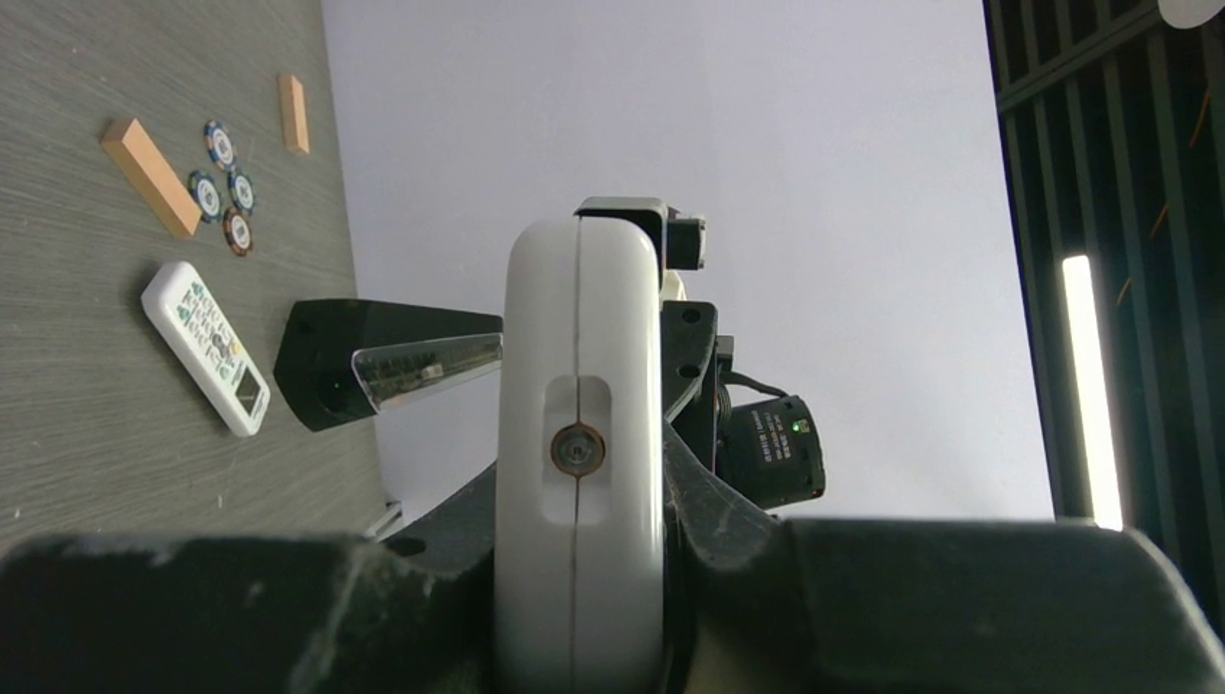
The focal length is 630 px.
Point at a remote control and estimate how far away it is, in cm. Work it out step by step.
Position in the image: (185, 314)
Edges: (184, 366), (233, 332)
Apparent size = √((233 - 184)² + (366 - 332)²) = 60 px
Physical size ≈ 4.1 cm
Depth = focal length × physical size / apparent size = 630 × 4.1 / 60 = 43.0 cm
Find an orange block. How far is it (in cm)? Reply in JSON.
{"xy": [129, 145], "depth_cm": 37.5}
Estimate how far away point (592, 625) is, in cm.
6.5
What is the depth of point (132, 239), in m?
0.39
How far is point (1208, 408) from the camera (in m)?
1.89
